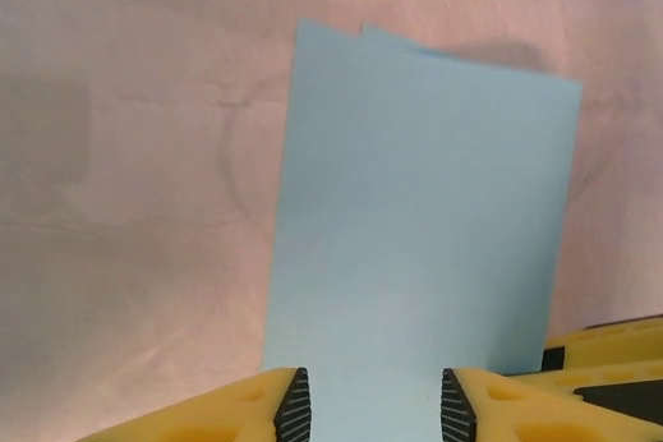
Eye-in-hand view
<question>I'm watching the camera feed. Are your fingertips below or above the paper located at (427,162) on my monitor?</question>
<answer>Below</answer>
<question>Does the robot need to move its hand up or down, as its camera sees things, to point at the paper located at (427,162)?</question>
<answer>Up</answer>
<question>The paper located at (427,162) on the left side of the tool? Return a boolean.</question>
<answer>False</answer>
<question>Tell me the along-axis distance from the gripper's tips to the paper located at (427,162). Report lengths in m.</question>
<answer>0.07 m</answer>
